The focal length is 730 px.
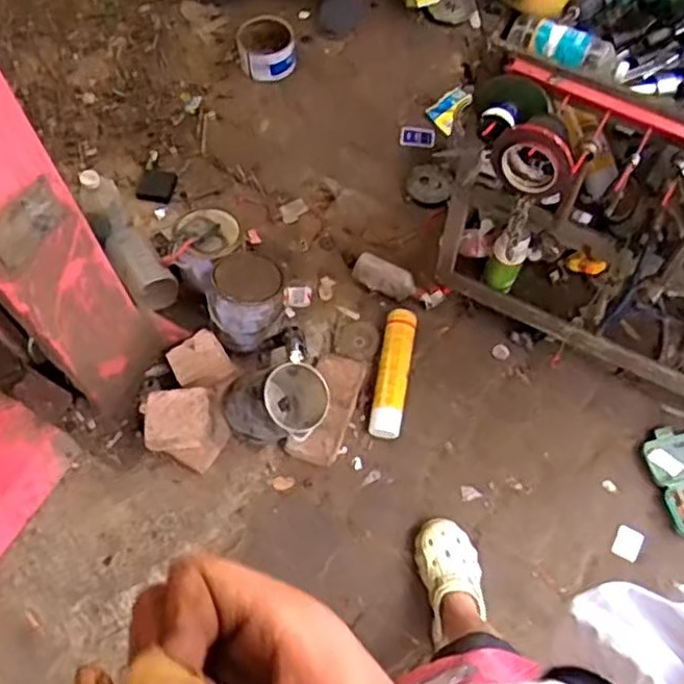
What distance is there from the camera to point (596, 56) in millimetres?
998

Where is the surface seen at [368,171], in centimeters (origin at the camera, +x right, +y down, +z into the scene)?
(6.4, -41.9, 178.2)

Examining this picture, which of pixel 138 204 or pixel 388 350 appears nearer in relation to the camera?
pixel 388 350

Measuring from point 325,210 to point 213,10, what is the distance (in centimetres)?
73.0

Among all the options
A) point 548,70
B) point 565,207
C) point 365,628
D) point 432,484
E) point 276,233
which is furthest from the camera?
point 276,233

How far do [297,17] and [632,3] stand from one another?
1.187m

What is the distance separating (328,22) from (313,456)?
123.0cm

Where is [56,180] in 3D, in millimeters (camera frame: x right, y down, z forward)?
(-409, -231, 1038)

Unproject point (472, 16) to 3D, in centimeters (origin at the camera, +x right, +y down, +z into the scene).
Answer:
(35.4, -88.6, 198.1)

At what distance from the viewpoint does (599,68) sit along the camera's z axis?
99.4 centimetres

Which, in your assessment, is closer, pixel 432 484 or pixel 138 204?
pixel 432 484

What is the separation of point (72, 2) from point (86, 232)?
4.080 ft

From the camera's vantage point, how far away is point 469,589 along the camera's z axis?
1.330 metres

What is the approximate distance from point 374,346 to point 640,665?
133.6 cm

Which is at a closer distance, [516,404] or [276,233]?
[516,404]

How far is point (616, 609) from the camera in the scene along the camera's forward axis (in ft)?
1.108

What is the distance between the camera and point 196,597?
0.235 meters

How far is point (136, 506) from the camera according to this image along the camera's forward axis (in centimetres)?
147.6

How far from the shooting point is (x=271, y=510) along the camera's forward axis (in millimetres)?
1480

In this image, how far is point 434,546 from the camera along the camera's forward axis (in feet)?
4.573

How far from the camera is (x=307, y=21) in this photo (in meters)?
2.017

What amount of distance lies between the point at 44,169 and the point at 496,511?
1.052 metres

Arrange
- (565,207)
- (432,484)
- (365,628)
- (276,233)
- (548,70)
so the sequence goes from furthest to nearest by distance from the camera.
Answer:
(276,233) → (432,484) → (365,628) → (565,207) → (548,70)
